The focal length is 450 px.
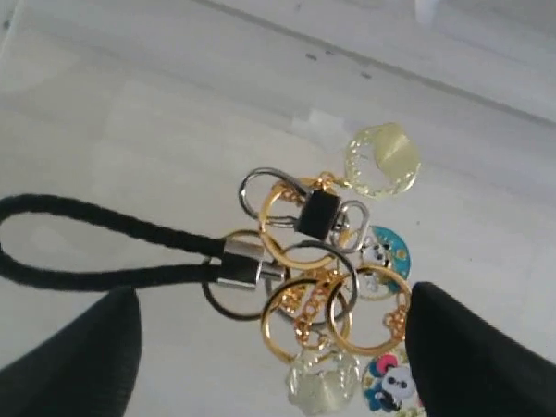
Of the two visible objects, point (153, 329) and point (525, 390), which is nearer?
point (525, 390)

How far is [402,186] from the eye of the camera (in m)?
0.154

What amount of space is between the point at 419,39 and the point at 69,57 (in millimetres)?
178

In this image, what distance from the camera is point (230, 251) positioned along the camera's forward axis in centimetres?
14.5

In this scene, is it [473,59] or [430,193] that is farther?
[430,193]

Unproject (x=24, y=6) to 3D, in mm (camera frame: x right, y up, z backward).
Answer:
(-129, 103, -231)

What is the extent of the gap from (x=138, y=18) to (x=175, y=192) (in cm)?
9.2

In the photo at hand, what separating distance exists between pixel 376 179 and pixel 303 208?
1.05 inches

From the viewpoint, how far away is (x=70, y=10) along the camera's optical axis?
0.232 metres

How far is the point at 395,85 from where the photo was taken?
0.774ft

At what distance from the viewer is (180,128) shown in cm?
23.5

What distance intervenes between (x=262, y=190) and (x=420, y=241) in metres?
0.087

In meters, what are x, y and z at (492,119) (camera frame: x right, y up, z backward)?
(0.112, 0.046, -0.238)

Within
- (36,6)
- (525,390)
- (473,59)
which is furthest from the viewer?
(36,6)

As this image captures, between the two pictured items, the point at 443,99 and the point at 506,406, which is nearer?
the point at 506,406

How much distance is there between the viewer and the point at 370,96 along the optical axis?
0.236 meters

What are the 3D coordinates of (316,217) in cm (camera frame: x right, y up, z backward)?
(1.2, -0.3, -14.6)

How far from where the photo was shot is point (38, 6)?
0.231 meters

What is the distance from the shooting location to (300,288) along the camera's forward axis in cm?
15.2

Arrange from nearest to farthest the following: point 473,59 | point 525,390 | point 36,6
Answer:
point 525,390
point 473,59
point 36,6

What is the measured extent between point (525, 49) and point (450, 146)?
0.487 ft

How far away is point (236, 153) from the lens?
0.236 meters

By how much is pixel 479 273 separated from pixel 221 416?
15.1 cm
